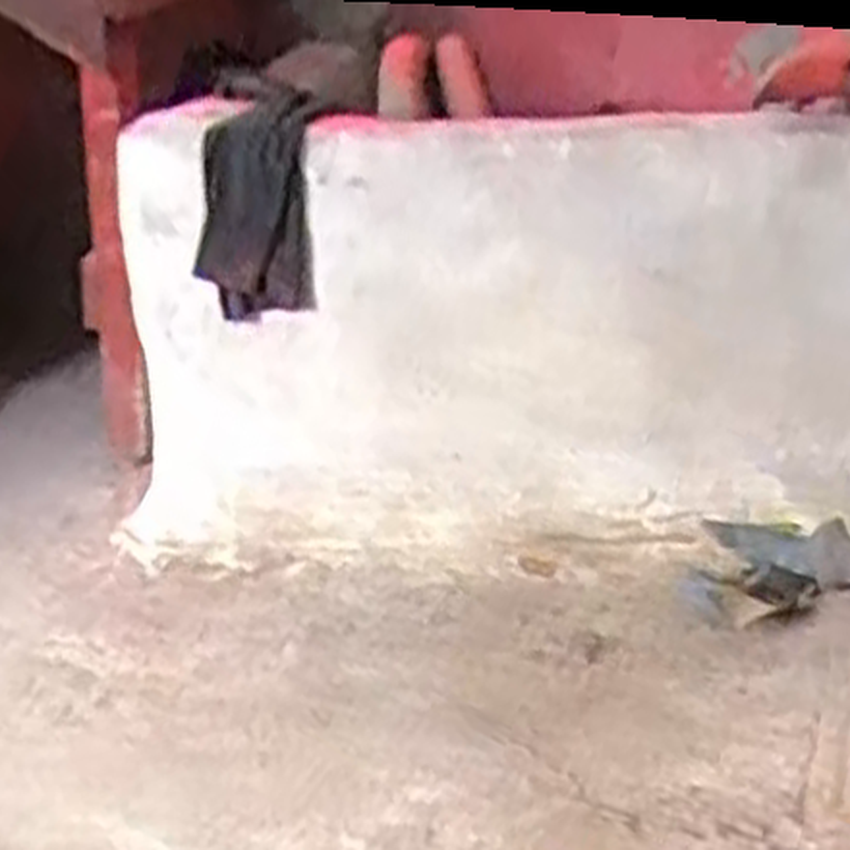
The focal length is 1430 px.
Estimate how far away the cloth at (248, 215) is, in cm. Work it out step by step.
Edges: (260, 82), (253, 317)
True span ≈ 24.3 cm
Apparent span = √((260 - 253)² + (317 - 82)²) = 235 px
Distance from the camera = focal length × true span / apparent span = 1430 × 24.3 / 235 = 147.9 cm
